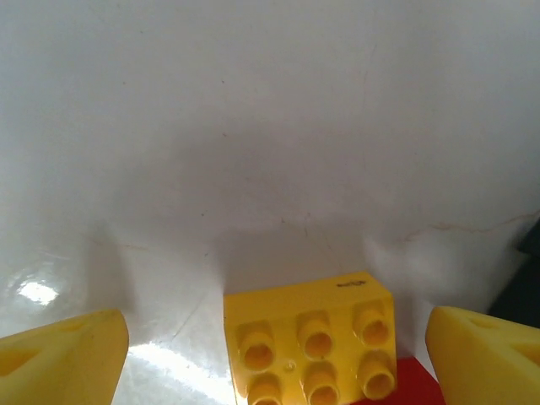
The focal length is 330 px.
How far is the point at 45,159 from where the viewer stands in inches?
3.61

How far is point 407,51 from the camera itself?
0.101 metres

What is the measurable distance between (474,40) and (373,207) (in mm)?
61

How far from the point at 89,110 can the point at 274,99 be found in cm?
5.2

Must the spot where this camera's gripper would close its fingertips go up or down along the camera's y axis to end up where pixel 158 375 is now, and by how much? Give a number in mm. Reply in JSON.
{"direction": "down", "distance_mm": 21}

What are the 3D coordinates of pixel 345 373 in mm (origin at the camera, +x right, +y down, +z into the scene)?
(21, 49, 93)

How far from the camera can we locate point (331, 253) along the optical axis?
0.354 ft

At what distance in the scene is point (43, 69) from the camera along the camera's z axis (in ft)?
0.289

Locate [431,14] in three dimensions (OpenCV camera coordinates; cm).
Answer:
(4.9, -5.7, 10.0)

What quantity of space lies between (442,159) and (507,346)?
6.0 centimetres

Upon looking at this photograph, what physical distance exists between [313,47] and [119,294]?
0.308ft

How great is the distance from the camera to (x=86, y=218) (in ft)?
0.314

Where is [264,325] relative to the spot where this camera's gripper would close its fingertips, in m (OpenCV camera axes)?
(-0.003, -0.002, -0.005)

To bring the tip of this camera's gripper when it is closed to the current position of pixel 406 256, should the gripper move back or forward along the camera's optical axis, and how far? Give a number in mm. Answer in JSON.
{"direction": "forward", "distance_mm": 18}

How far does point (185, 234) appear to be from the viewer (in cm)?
10.0

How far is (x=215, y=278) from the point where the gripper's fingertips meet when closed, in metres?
0.024

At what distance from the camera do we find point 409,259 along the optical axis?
4.42 inches

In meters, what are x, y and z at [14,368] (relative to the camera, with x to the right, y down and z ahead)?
(-0.057, 0.037, 0.073)

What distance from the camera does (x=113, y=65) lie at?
0.296 ft

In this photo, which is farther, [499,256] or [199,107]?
[499,256]

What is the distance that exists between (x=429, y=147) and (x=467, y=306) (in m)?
0.060

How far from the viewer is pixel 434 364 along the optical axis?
90 millimetres

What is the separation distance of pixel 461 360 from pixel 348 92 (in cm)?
7.7

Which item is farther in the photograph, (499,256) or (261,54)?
(499,256)
